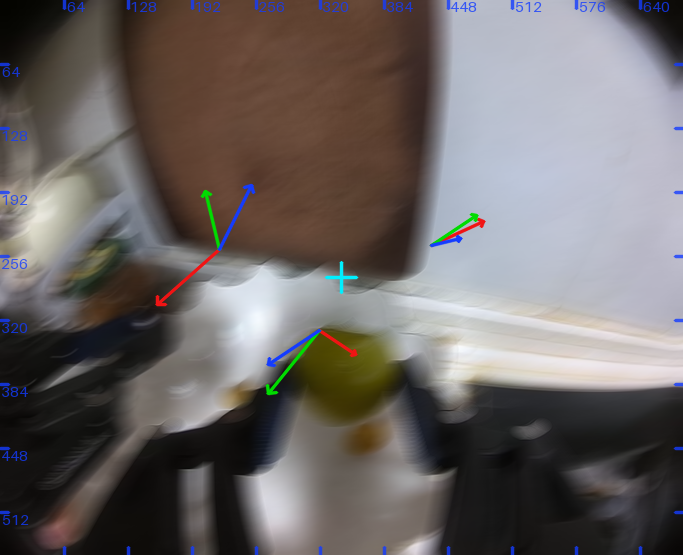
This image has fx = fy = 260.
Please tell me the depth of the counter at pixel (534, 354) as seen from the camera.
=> approximately 23.2 centimeters
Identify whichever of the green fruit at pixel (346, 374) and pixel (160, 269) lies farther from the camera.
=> pixel (160, 269)
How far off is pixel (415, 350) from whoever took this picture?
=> approximately 19.9 centimeters
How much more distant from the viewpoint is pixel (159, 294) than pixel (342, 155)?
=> approximately 8.9 centimeters
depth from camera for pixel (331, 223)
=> approximately 17.7 centimeters
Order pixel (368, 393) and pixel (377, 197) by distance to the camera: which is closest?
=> pixel (368, 393)
